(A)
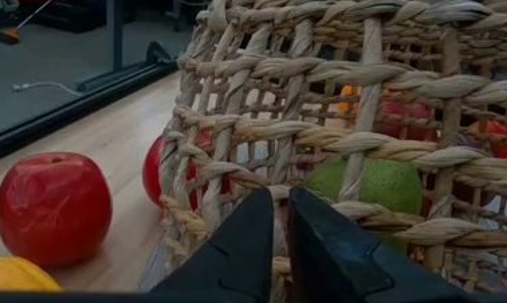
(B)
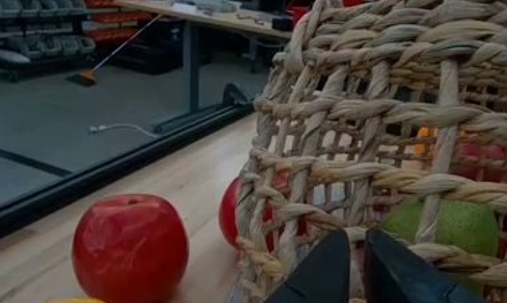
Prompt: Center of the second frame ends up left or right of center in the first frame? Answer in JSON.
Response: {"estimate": "left"}

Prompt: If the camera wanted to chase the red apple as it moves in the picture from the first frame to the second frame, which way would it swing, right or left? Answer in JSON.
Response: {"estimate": "right"}

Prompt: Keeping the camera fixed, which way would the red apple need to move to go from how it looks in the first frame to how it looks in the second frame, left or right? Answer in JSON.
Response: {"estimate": "right"}

